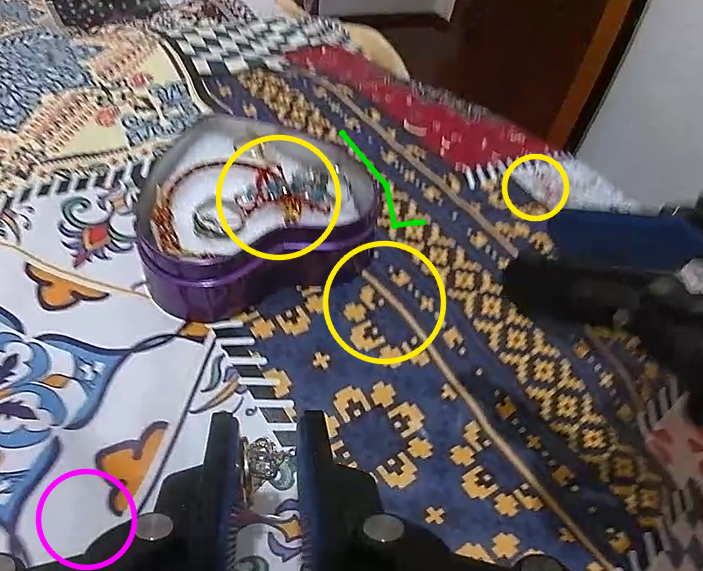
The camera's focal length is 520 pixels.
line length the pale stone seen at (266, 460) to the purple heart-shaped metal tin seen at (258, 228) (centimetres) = 9.3
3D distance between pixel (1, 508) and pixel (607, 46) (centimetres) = 127.6
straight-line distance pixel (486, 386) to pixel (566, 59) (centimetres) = 182.7
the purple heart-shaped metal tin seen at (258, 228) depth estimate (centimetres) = 20.7
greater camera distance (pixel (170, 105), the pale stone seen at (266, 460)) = pixel (170, 105)
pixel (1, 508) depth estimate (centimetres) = 11.3
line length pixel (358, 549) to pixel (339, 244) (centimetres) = 14.0
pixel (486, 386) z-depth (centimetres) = 19.7
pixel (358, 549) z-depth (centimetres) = 7.7
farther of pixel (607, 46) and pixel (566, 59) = pixel (566, 59)
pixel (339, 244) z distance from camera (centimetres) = 20.3
